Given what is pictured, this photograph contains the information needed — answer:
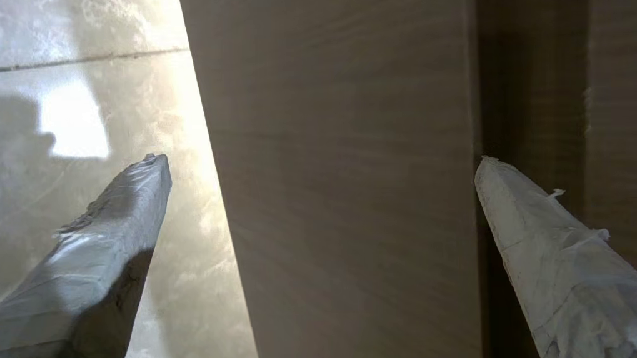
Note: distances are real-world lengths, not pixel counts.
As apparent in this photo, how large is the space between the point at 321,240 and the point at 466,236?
101mm

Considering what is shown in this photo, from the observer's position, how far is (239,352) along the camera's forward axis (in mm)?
667

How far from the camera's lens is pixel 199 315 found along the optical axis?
0.60 meters

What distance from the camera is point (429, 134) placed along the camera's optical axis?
0.497ft

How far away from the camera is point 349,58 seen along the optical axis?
0.18 meters

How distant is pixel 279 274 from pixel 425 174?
0.578ft

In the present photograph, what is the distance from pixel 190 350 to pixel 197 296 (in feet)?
0.28

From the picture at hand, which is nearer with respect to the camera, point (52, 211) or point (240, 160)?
point (240, 160)

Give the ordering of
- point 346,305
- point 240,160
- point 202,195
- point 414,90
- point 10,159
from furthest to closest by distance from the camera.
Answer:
point 202,195
point 10,159
point 240,160
point 346,305
point 414,90

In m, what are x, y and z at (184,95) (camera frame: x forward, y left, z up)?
(0.583, 0.197, 0.123)

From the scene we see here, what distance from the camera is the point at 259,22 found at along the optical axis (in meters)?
0.23

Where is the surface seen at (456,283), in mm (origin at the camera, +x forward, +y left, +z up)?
(157, -53, -41)

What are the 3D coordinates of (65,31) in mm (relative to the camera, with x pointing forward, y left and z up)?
(477, 310, 181)

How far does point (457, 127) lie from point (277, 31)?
0.12 meters

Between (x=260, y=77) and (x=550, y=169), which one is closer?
(x=550, y=169)

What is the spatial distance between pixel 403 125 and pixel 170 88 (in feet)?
1.61

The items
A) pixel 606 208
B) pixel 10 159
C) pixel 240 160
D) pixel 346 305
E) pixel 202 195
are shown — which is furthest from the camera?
pixel 202 195

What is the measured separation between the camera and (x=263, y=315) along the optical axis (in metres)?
0.36

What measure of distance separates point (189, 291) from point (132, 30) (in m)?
0.38

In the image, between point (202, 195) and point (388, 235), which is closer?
point (388, 235)

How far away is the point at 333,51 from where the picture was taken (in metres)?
0.18

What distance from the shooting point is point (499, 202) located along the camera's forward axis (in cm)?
10.8

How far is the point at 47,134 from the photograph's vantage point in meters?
0.48
